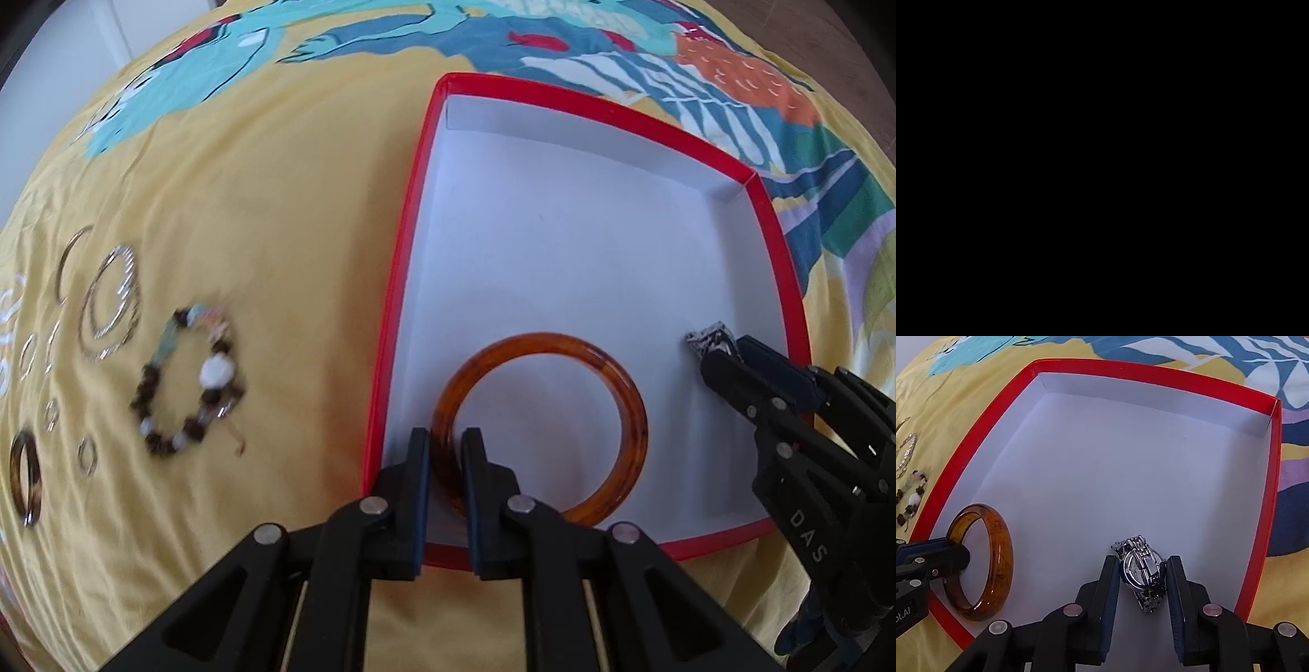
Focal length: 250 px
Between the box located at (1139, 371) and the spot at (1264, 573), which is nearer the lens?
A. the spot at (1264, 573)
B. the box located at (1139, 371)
A
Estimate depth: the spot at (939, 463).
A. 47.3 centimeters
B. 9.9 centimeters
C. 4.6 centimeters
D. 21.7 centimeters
D
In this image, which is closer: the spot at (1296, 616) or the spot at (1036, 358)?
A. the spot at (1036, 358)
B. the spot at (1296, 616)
B
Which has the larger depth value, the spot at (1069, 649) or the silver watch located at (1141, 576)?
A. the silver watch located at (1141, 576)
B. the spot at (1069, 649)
A
